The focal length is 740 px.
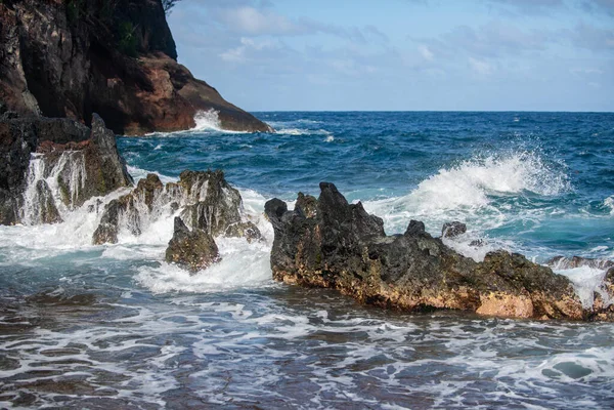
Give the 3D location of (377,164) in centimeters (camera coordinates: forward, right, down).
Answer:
(2578, 245, -141)

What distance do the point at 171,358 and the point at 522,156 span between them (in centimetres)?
1983

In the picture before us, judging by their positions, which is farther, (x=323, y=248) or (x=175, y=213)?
(x=175, y=213)

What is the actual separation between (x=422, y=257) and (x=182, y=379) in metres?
3.34

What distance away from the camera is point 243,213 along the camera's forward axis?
12883 millimetres

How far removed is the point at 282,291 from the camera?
9.18 metres

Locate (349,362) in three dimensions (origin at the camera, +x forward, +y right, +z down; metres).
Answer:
(6.51, 0.38, 1.39)

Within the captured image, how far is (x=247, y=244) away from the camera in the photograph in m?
11.8

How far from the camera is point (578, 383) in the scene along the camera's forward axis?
6.01m

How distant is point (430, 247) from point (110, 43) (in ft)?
102

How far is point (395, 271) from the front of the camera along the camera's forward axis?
8289mm

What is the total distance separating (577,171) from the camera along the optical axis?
23141mm

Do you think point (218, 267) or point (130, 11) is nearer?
point (218, 267)

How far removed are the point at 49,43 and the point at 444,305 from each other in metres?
24.5

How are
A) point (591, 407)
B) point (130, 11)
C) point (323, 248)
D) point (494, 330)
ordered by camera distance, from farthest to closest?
point (130, 11)
point (323, 248)
point (494, 330)
point (591, 407)

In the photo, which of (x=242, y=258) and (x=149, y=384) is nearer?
(x=149, y=384)

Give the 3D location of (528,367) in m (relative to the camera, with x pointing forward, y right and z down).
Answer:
(6.38, 1.92, 1.40)

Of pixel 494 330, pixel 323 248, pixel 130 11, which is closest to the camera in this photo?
pixel 494 330

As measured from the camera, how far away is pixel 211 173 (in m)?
12.9

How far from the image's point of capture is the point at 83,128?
55.0 feet

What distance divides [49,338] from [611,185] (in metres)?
17.3

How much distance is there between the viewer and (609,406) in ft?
18.1

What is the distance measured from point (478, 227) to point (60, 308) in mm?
8977
